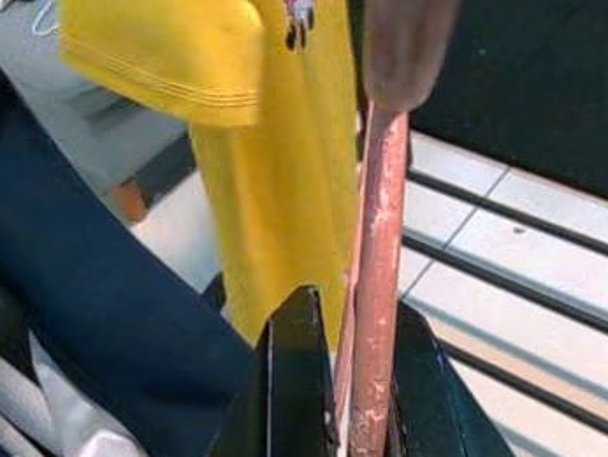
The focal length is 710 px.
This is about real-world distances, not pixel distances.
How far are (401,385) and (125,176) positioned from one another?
36.11 inches

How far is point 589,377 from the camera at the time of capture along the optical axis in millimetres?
814

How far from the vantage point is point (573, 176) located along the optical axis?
3.324ft

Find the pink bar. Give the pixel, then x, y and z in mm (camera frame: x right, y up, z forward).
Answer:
(371,311), at (7, -9, 75)

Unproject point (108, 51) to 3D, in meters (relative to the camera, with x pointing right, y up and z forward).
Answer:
(-0.108, 0.098, 0.390)

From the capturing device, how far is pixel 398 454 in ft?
0.24

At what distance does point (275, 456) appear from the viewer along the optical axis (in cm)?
7.2

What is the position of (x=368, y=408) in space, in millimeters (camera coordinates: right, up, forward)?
(7, -18, 74)

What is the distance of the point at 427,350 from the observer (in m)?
0.09

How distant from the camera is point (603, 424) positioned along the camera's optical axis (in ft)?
2.55

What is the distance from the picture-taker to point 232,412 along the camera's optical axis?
0.08 meters

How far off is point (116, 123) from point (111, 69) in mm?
532

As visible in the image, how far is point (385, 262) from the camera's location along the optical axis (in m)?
0.07
